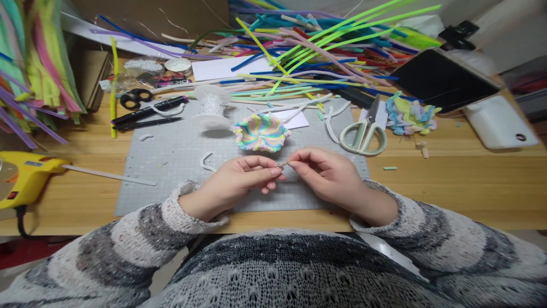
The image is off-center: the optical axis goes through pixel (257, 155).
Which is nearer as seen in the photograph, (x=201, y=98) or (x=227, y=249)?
(x=227, y=249)

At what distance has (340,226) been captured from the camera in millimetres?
228

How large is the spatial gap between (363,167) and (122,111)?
1.646 feet

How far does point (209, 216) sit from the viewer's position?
0.179 metres

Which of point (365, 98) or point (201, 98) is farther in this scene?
point (365, 98)

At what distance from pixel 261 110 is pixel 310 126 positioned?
112 millimetres

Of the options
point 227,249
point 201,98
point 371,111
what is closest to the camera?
point 227,249

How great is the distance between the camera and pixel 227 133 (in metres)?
0.271

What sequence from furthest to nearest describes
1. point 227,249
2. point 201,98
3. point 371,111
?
point 371,111 → point 201,98 → point 227,249

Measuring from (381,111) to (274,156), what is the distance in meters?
0.269

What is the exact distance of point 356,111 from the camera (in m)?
0.297

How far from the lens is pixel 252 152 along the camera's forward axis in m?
0.261

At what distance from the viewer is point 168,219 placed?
0.157 m

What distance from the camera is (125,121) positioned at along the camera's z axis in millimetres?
265

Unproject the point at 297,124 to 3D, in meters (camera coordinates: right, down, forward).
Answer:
(0.081, -0.084, 0.276)

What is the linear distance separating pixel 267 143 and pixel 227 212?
0.172m

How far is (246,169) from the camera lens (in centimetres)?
19.8

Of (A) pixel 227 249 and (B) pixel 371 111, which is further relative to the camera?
(B) pixel 371 111

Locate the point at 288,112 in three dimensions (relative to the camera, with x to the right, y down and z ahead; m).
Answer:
(0.062, -0.116, 0.279)

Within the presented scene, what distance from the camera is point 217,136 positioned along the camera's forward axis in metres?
0.269

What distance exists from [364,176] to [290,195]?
0.147m

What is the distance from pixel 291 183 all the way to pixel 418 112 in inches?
12.13

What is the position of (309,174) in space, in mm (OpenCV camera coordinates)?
(65, 32, 171)
